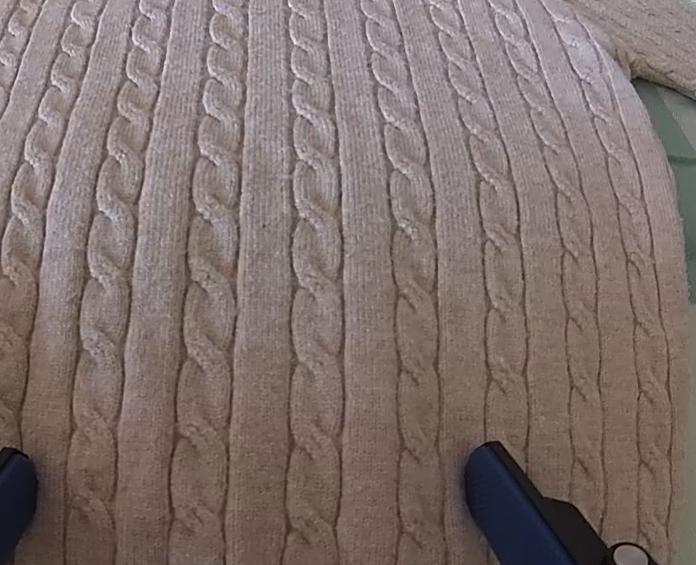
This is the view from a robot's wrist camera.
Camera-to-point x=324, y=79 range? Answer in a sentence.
The distance from the camera to point x=324, y=79 comes out to 0.158 meters.

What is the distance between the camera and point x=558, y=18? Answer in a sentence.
Point x=558, y=18 appears at a camera distance of 0.210 meters.

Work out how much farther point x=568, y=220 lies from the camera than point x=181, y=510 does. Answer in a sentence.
Subtracting the depth of point x=181, y=510 from that of point x=568, y=220 gives 0.057 meters.

